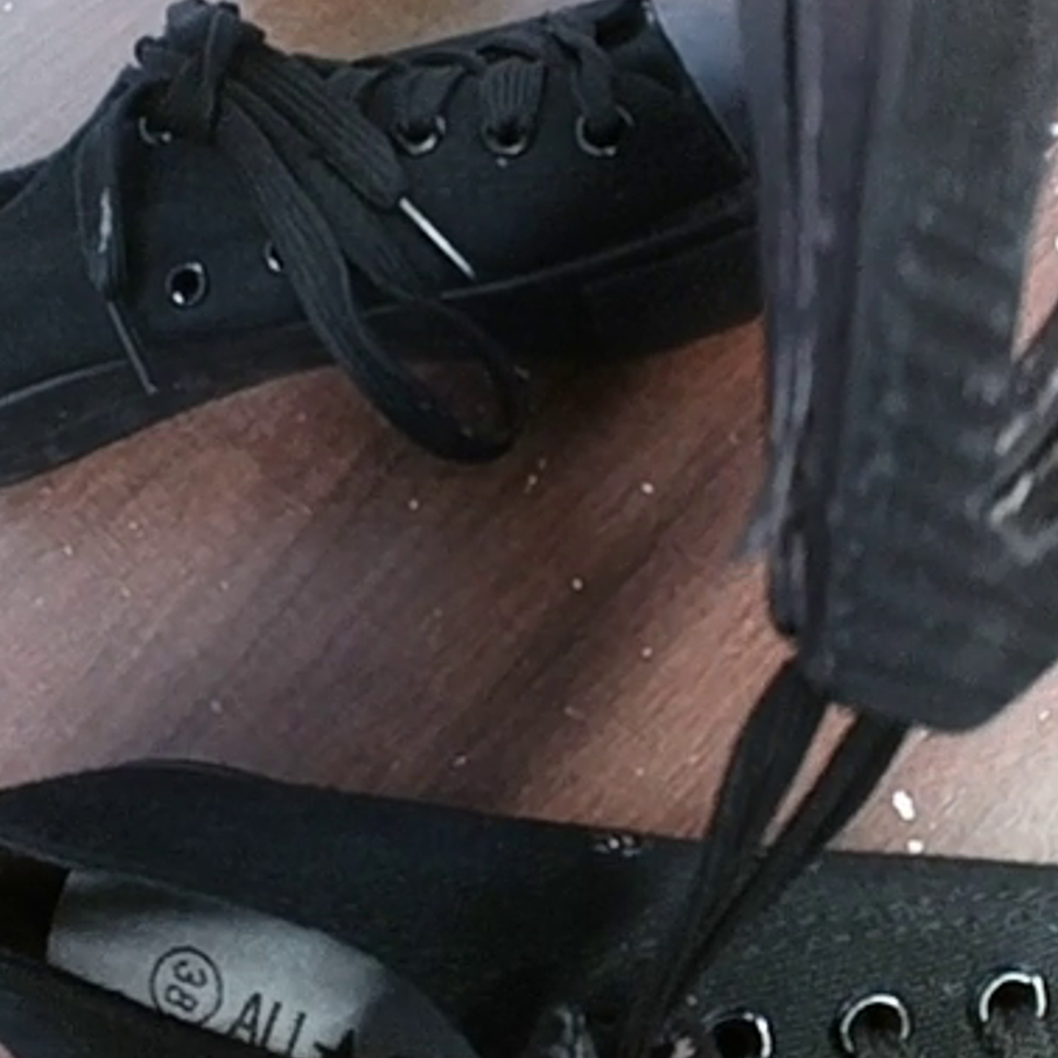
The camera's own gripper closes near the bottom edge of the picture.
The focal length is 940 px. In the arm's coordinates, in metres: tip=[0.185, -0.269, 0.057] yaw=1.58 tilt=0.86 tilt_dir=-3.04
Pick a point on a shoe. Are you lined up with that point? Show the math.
Shoe: at (488, 200)
Going straight down, the gripper lands at: (619, 1046)
Offset right in the image ≈ -0.023 m
Offset up in the image ≈ 0.129 m
Image right, in the arm's axes = (cos(yaw), sin(yaw)) = (cos(1.58), sin(1.58)) = (-0.009, 1.000)
Image up, in the arm's axes = (-sin(yaw), cos(yaw)) = (-1.000, -0.009)
Move = offset right × image right + offset up × image up = -0.023 × (-0.009, 1.000) + 0.129 × (-1.000, -0.009) = (-0.129, -0.024) m
Goal = tip + move = (0.185, -0.269) + (-0.129, -0.024) = (0.056, -0.293) m
Length of the move = √((-0.129)² + (-0.024)²) = 0.131 m
Lined up (within 0.02 m)? 0.131 ≥ 0.02, so no
